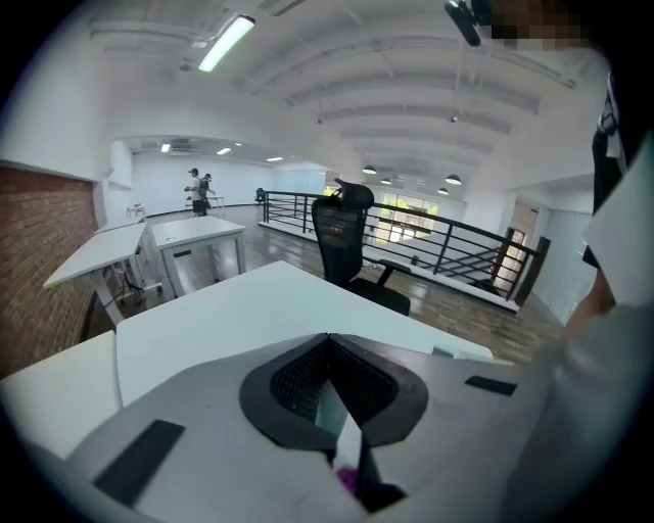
Prompt: Need depth of point x=240, y=183 from the camera.
A. 2.86 metres
B. 7.75 metres
C. 4.70 metres
Response: C.

Prompt: Along the viewing direction, how far away is point x=196, y=343?
A. 0.15 metres
B. 0.09 metres
C. 0.24 metres
D. 0.39 metres
Response: C.

Prompt: Check which of point x=193, y=264 and point x=433, y=150 is farther from the camera.
A. point x=193, y=264
B. point x=433, y=150
Response: B.

Prompt: Are the camera and point x=346, y=280 separated by more than 0.45 metres?
A. No
B. Yes
Response: B.

Prompt: Of point x=334, y=122 and point x=408, y=292, which sits deeper in the scene?
A. point x=408, y=292
B. point x=334, y=122
Response: B.

Prompt: How far does point x=346, y=280 sit from point x=433, y=150?
A. 5.68 metres
B. 3.59 metres
Response: A.

